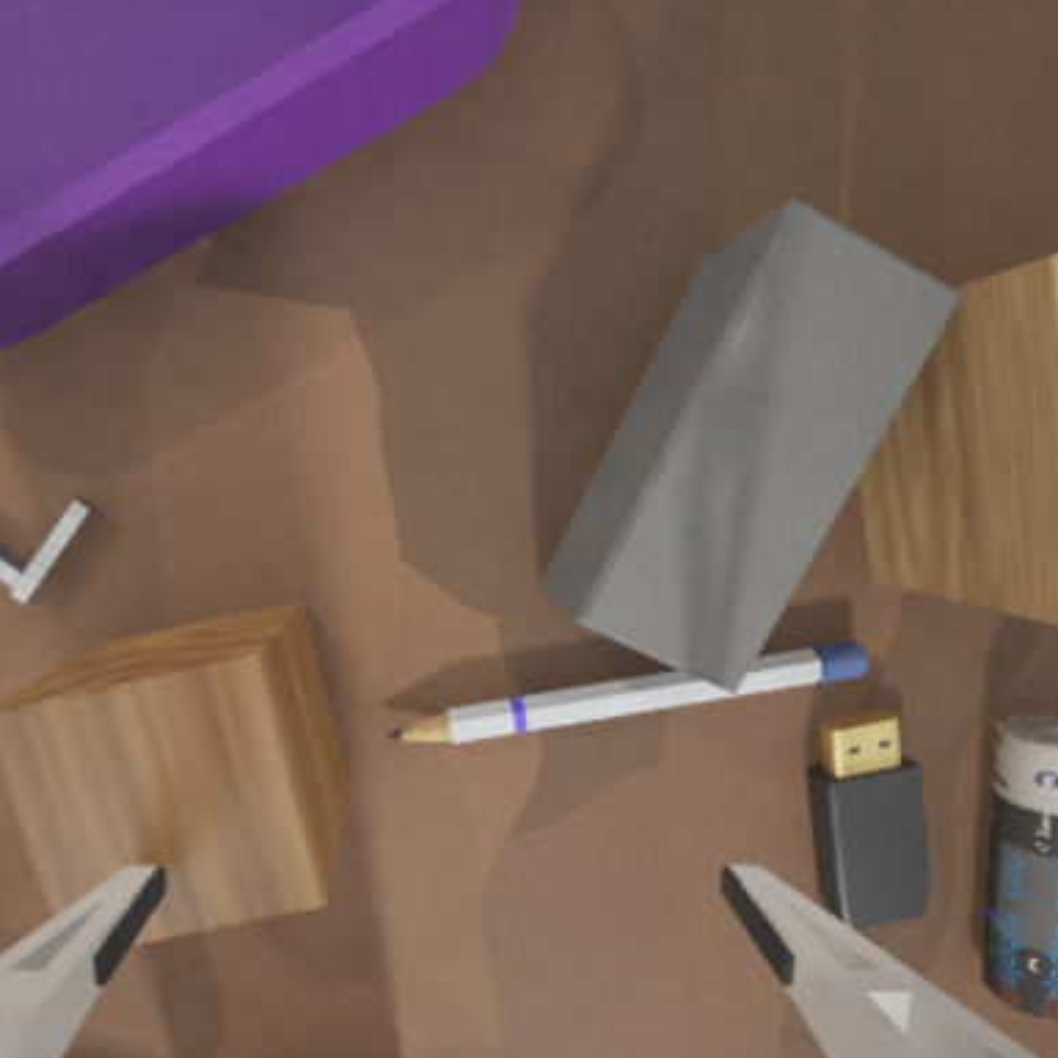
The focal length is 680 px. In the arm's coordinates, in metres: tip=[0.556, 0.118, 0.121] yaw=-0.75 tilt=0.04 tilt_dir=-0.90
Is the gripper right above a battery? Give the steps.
Battery: pixel (1045, 863)
Spot straight below the gripper: (433, 752)
Offset right in the image ~ 0.129 m
Offset up in the image ~ -0.022 m
Image right, in the arm's axes = (cos(yaw), sin(yaw)) = (cos(-0.75), sin(-0.75)) = (0.732, -0.682)
Image up, in the arm's axes = (-sin(yaw), cos(yaw)) = (0.682, 0.732)
Move = offset right * image right + offset up * image up = 0.129 * (0.732, -0.682) + (-0.022) * (0.682, 0.732) = (0.079, -0.104) m
Target = tip + move = (0.556, 0.118) + (0.079, -0.104) = (0.635, 0.014) m
Distance to move = sqrt(0.079**2 + (-0.104)**2) = 0.131 m
Lined up (within 0.02 m)? 0.131 >= 0.02, so no
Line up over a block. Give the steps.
Block: pixel (745, 442)
Spot straight below the gripper: (433, 752)
Offset right in the image ~ 0.048 m
Offset up in the image ~ 0.065 m
Image right, in the arm's axes = (cos(yaw), sin(yaw)) = (cos(-0.75), sin(-0.75)) = (0.732, -0.682)
Image up, in the arm's axes = (-sin(yaw), cos(yaw)) = (0.682, 0.732)
Move = offset right * image right + offset up * image up = 0.048 * (0.732, -0.682) + 0.065 * (0.682, 0.732) = (0.079, 0.015) m
Target = tip + move = (0.556, 0.118) + (0.079, 0.015) = (0.635, 0.133) m
Distance to move = sqrt(0.079**2 + 0.015**2) = 0.080 m
Lined up before the move (within 0.02 m)? 0.080 >= 0.02, so no
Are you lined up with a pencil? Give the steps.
Pencil: pixel (635, 695)
Spot straight below the gripper: (433, 752)
Offset right in the image ~ 0.042 m
Offset up in the image ~ 0.015 m
Image right, in the arm's axes = (cos(yaw), sin(yaw)) = (cos(-0.75), sin(-0.75)) = (0.732, -0.682)
Image up, in the arm's axes = (-sin(yaw), cos(yaw)) = (0.682, 0.732)
Move = offset right * image right + offset up * image up = 0.042 * (0.732, -0.682) + 0.015 * (0.682, 0.732) = (0.041, -0.018) m
Target = tip + move = (0.556, 0.118) + (0.041, -0.018) = (0.597, 0.100) m
Distance to move = sqrt(0.041**2 + (-0.018)**2) = 0.045 m
Lined up (within 0.02 m)? 0.045 >= 0.02, so no
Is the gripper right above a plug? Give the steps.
Plug: pixel (869, 822)
Spot straight below the gripper: (433, 752)
Offset right in the image ~ 0.094 m
Offset up in the image ~ -0.015 m
Image right, in the arm's axes = (cos(yaw), sin(yaw)) = (cos(-0.75), sin(-0.75)) = (0.732, -0.682)
Image up, in the arm's axes = (-sin(yaw), cos(yaw)) = (0.682, 0.732)
Move = offset right * image right + offset up * image up = 0.094 * (0.732, -0.682) + (-0.015) * (0.682, 0.732) = (0.059, -0.075) m
Target = tip + move = (0.556, 0.118) + (0.059, -0.075) = (0.615, 0.043) m
Distance to move = sqrt(0.059**2 + (-0.075)**2) = 0.095 m
Lined up (within 0.02 m)? 0.095 >= 0.02, so no
